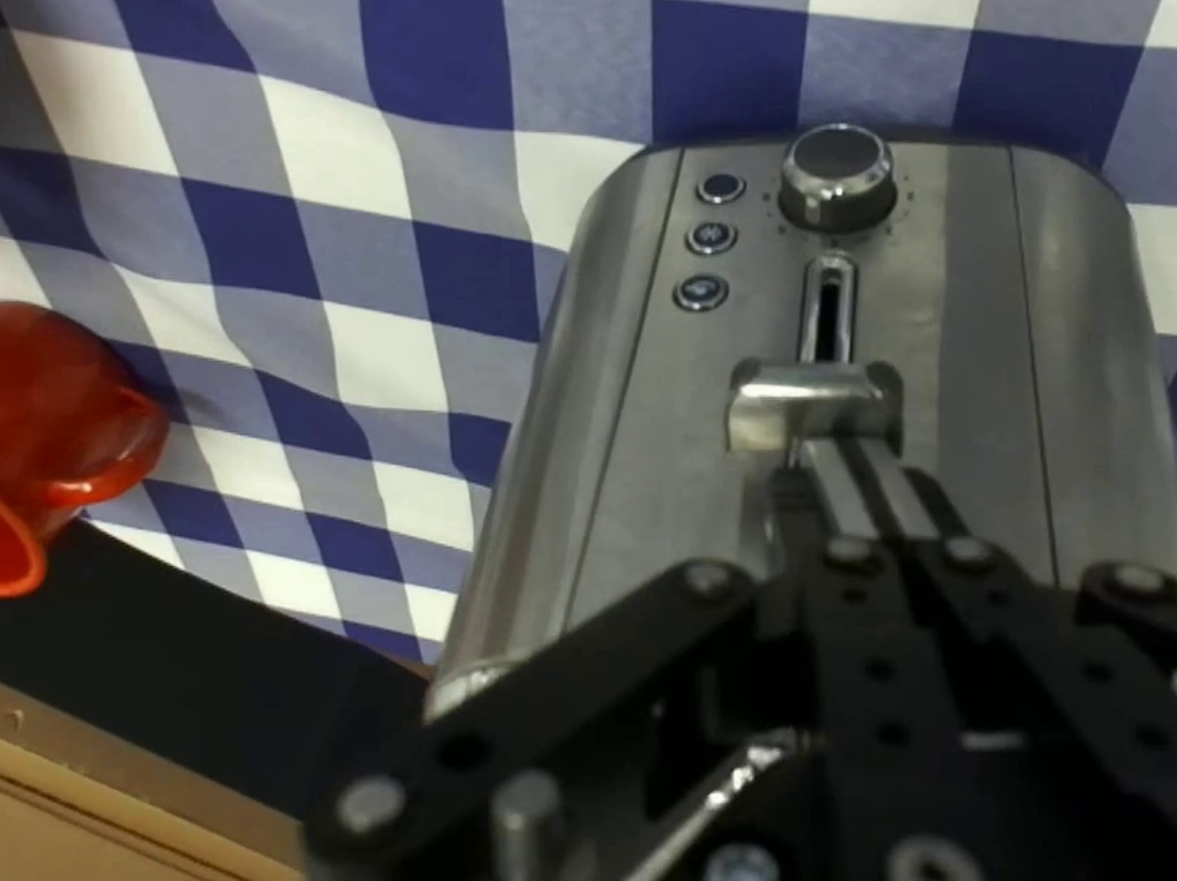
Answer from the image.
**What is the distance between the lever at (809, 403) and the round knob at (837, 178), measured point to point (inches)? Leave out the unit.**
3

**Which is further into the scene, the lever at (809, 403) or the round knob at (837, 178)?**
round knob

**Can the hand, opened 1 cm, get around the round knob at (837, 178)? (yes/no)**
no

